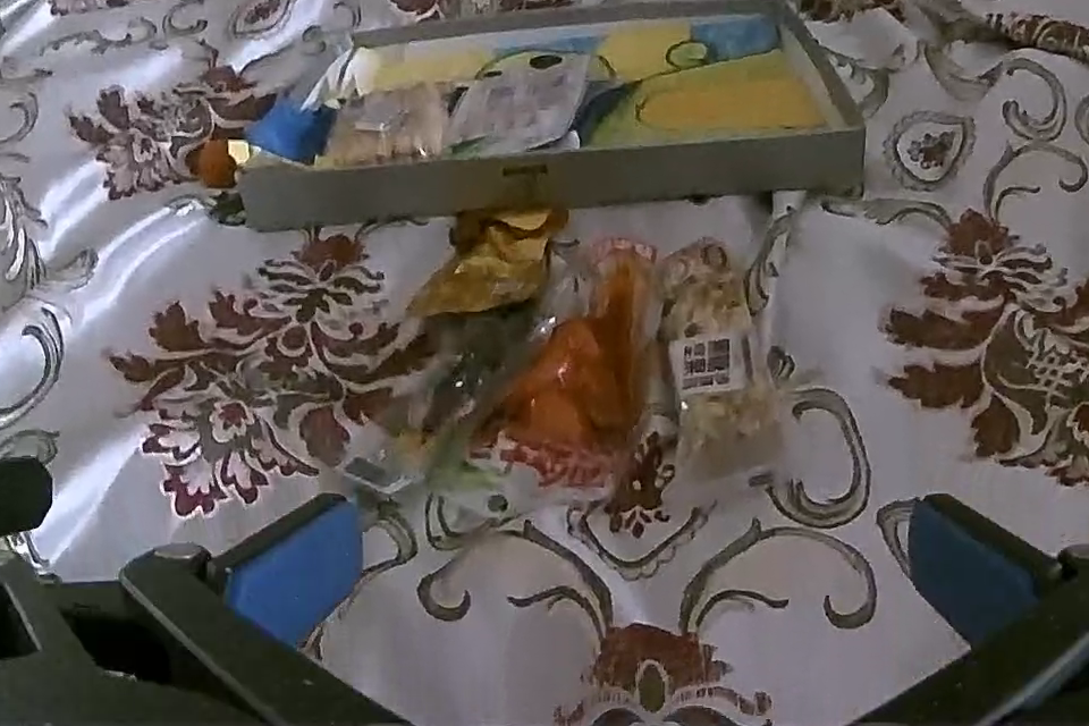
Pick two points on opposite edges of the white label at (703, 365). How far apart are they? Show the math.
Actual size ≈ 2.8 cm
Opposite edges: (672, 368), (743, 362)
Apparent size = √((743 − 672)² + (368 − 362)²) = 71 px
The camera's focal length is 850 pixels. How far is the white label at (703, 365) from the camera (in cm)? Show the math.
Depth = focal length × actual size ÷ apparent size = 850 × 2.8 ÷ 71 = 33.5 cm
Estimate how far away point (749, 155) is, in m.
0.447
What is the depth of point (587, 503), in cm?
31.5
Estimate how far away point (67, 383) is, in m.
0.327
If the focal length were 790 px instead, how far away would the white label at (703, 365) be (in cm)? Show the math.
Depth = focal length × actual size ÷ apparent size = 790 × 2.8 ÷ 71 = 31.2 cm
